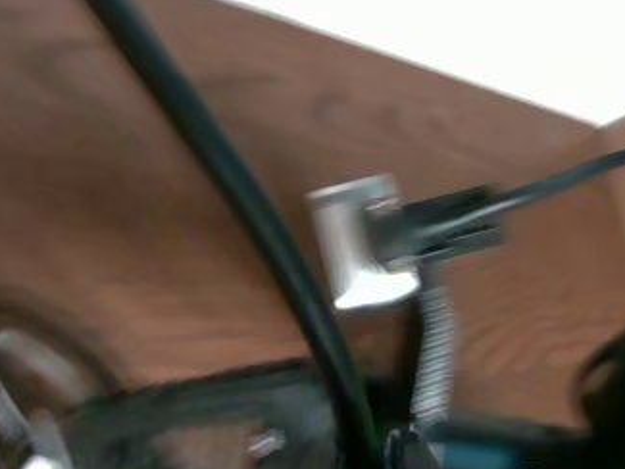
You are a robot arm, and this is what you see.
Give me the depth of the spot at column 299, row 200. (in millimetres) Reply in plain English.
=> 548 mm or so.
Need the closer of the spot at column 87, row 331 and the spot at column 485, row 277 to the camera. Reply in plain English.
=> The nearer one is the spot at column 87, row 331.
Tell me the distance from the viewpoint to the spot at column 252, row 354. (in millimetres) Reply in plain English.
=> Maybe 478 mm.
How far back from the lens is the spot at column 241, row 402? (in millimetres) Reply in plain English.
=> The depth is 183 mm.
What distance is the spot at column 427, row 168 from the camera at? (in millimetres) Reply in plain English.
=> Close to 665 mm.
